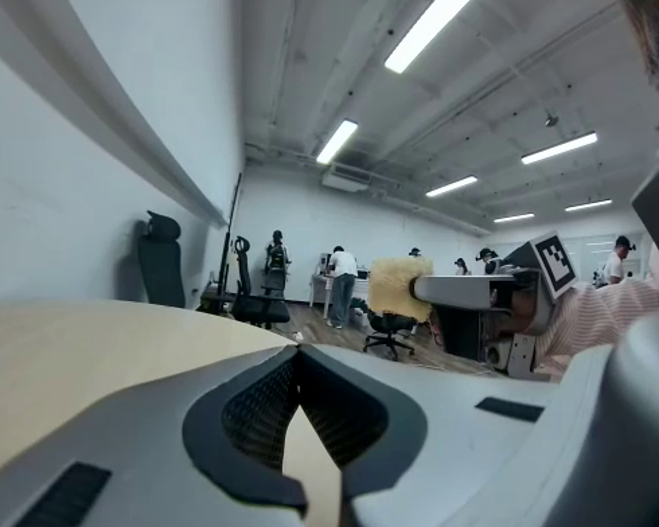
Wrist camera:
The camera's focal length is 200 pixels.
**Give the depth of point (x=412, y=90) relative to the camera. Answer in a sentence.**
The depth is 209 centimeters.

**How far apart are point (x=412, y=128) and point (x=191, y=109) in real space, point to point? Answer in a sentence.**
I'd say 324 centimeters.

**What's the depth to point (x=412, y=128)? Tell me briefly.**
286 centimeters, roughly.

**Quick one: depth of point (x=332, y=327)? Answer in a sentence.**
Its depth is about 319 centimeters.

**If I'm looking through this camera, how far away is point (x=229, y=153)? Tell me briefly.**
225 centimeters, roughly.

